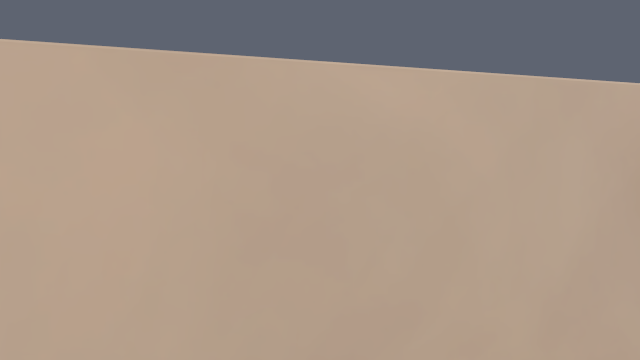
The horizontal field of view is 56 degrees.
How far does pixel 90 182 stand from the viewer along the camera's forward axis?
0.417 meters

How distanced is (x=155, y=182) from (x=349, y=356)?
0.674 feet

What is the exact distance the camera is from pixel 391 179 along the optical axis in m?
0.462

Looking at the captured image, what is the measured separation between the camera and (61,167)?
1.352ft

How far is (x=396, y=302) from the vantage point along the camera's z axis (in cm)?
47.9

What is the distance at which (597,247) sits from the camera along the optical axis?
0.509m

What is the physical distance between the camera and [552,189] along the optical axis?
49.1 centimetres

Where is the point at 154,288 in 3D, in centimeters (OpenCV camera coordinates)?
(-12.1, 8.0, 43.8)

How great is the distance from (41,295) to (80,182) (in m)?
0.086

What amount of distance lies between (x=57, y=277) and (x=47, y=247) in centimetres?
2.3

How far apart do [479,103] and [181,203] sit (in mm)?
240

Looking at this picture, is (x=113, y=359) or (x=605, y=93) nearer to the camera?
(x=113, y=359)

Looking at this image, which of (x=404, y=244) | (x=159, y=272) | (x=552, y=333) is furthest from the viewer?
(x=552, y=333)

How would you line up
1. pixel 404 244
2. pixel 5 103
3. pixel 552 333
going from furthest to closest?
1. pixel 552 333
2. pixel 404 244
3. pixel 5 103

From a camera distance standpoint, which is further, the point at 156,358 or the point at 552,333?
the point at 552,333

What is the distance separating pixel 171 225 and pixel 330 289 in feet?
0.431

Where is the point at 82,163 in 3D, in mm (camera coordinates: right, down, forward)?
(-165, -11, 414)

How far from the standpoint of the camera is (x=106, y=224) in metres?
0.424

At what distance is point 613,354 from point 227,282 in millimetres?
348

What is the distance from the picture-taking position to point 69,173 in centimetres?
41.4

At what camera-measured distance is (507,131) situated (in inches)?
18.68

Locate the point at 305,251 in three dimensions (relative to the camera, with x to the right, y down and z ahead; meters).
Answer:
(-0.011, 0.055, 0.457)

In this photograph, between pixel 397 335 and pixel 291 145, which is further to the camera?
pixel 397 335
